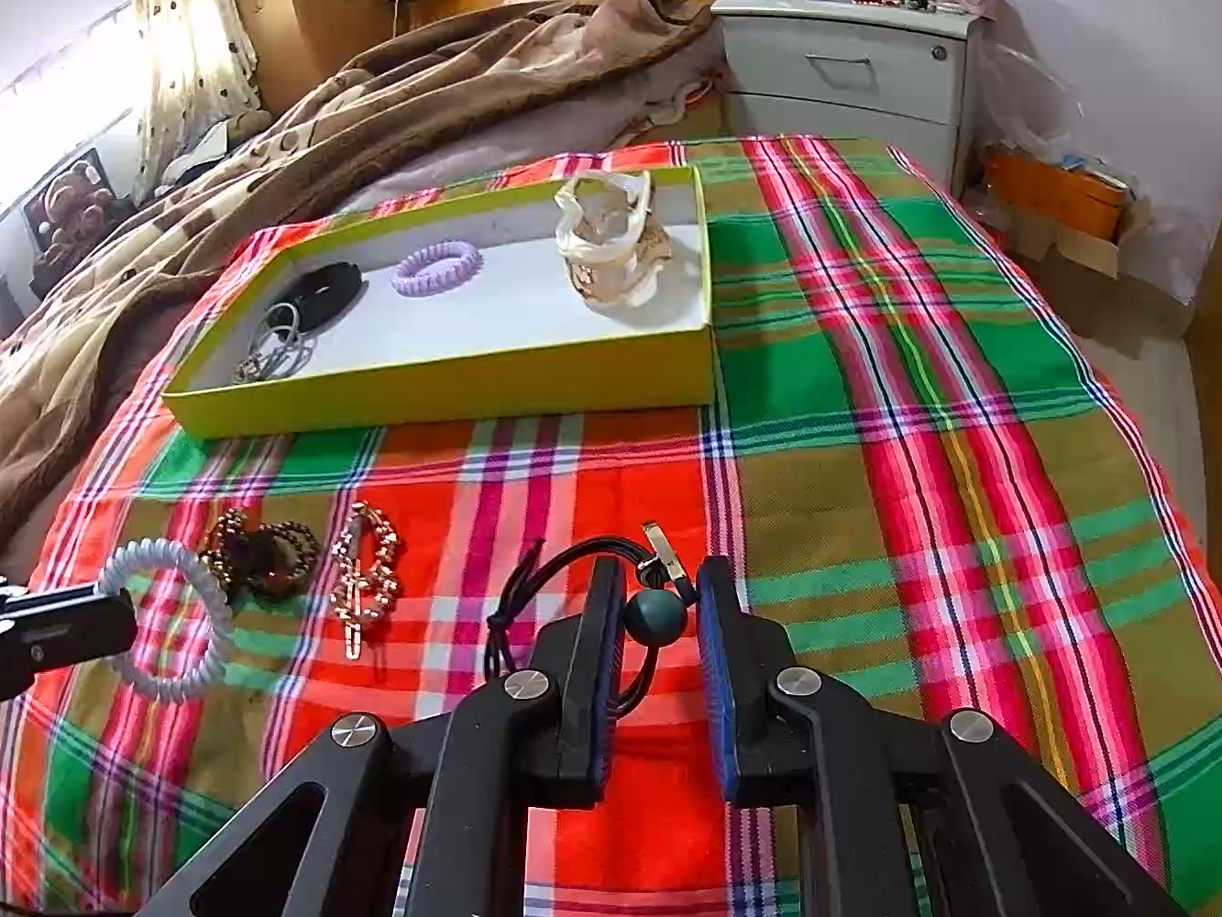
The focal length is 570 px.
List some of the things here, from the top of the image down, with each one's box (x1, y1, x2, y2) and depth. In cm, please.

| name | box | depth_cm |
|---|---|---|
| orange box | [985, 148, 1131, 241] | 74.9 |
| yellow-green box | [164, 167, 714, 438] | 23.9 |
| cream scrunchie | [555, 170, 673, 306] | 22.0 |
| purple spiral hair tie | [391, 240, 482, 297] | 30.0 |
| black hair clip | [266, 261, 363, 336] | 27.0 |
| brown beaded scrunchie | [200, 508, 321, 601] | 16.4 |

